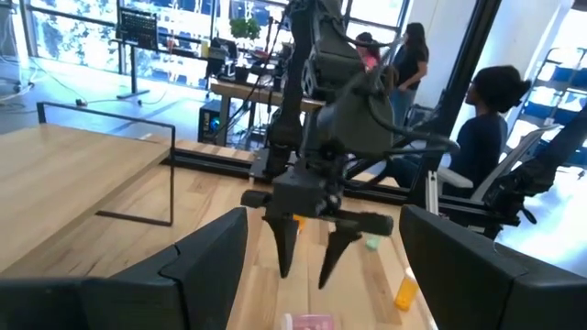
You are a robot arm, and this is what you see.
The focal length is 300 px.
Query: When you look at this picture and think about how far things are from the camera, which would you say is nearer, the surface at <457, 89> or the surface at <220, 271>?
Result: surface at <220, 271>
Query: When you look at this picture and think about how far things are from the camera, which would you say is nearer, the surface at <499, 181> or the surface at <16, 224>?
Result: surface at <16, 224>
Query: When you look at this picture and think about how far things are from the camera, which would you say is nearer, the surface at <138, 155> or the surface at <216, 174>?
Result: surface at <138, 155>
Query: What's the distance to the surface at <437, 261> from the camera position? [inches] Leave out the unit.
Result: 3.3
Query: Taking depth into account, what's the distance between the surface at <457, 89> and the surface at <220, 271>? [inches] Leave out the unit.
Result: 29.0
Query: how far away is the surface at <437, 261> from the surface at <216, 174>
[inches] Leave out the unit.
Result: 26.9
